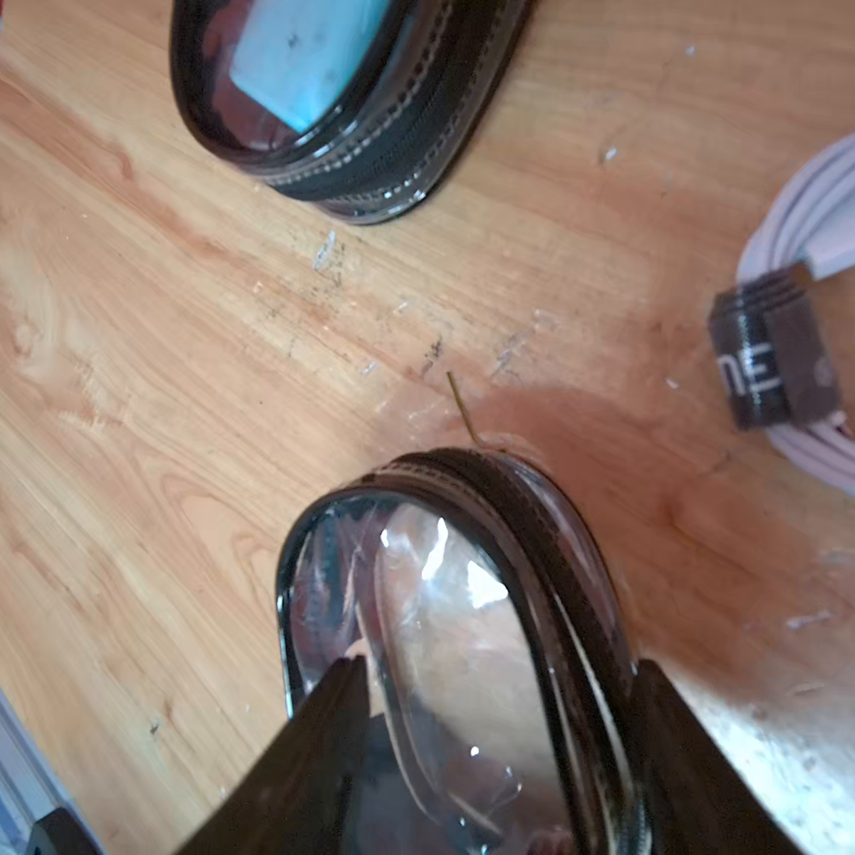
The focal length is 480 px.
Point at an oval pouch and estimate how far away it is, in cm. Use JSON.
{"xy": [335, 96], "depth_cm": 9.6}
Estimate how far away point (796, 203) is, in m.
0.084
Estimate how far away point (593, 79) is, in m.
0.110
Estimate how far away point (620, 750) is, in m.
0.083
